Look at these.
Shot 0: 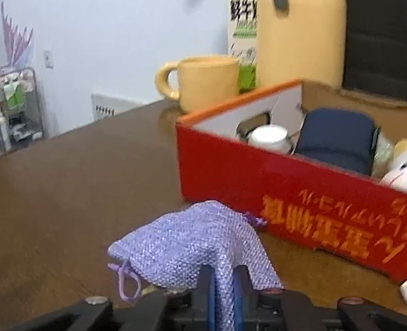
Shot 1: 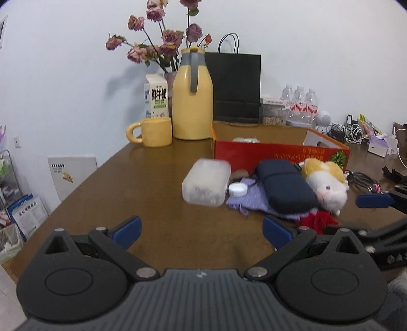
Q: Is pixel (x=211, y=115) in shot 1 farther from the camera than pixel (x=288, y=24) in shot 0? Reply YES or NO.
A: YES
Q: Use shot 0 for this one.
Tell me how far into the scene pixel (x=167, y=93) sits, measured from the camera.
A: 605mm
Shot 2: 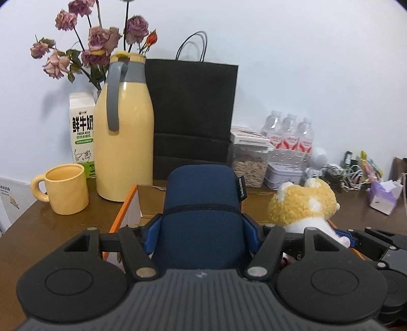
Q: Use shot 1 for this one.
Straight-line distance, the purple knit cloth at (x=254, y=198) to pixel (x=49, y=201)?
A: 1487mm
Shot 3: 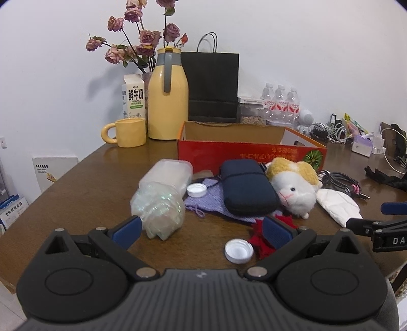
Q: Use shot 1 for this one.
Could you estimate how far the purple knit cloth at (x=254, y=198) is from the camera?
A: 276mm
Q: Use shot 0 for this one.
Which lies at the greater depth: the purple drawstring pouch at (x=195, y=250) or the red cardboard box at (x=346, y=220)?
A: The red cardboard box
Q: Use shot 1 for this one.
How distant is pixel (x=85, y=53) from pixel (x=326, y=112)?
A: 1251mm
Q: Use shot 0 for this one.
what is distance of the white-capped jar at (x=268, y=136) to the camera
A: 312mm
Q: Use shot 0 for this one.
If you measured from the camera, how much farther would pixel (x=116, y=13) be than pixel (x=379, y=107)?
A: 744mm
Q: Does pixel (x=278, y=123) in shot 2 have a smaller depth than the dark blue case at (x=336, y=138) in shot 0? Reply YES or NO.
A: NO
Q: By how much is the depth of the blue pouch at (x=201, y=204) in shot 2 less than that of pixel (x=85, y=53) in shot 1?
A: 575mm
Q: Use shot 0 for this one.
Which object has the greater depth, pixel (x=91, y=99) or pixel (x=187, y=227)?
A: Pixel (x=91, y=99)
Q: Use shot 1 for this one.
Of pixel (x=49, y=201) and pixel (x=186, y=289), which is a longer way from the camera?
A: Pixel (x=49, y=201)
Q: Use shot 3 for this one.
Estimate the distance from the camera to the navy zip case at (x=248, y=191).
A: 242mm
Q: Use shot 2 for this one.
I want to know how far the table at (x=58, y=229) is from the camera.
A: 261mm
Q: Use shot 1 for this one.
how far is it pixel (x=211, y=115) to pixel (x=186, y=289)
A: 616mm
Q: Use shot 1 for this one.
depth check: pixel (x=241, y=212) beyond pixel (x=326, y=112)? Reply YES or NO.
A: NO
